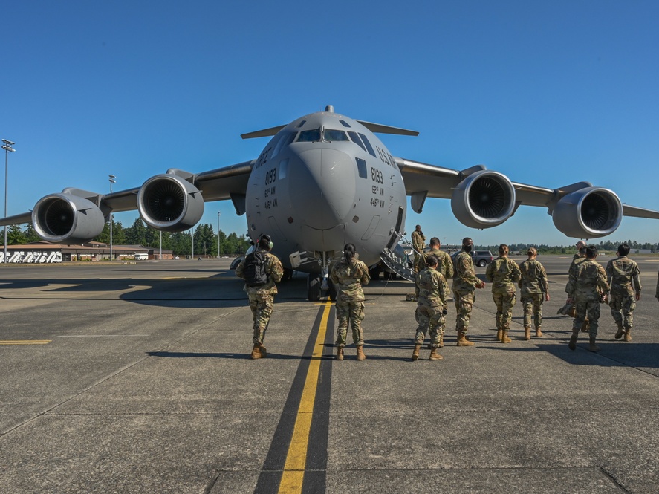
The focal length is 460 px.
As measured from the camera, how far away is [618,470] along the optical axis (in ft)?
9.34

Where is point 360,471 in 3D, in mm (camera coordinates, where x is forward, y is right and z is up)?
(2861, 196, -1406)

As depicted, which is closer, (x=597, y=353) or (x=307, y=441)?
(x=307, y=441)

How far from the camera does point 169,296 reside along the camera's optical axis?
14.1 meters

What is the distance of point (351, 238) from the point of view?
1065 centimetres

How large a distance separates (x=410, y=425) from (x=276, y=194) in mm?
7645

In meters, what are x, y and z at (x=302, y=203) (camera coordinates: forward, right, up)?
(9.79, -0.57, 0.94)

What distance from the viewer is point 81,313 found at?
10360 mm

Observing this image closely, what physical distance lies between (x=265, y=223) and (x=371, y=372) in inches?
264

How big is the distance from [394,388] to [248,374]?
1.68 meters

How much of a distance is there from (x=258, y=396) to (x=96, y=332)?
4.87 m

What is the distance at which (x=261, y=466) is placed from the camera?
2.95 m

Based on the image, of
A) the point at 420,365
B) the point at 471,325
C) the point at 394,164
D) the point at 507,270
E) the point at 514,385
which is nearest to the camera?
the point at 514,385

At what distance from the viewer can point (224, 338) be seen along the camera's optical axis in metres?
7.32

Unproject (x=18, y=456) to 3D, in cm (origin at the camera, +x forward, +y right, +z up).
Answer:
(312, -212, -143)

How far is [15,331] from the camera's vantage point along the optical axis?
808 cm

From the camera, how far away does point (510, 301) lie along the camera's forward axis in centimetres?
707

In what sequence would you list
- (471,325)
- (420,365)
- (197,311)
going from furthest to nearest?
(197,311) > (471,325) > (420,365)

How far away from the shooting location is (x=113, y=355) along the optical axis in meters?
6.16

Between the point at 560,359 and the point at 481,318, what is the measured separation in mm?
3622

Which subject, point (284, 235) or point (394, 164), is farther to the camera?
point (394, 164)

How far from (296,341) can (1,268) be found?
4548cm

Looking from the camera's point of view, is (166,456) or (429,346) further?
(429,346)
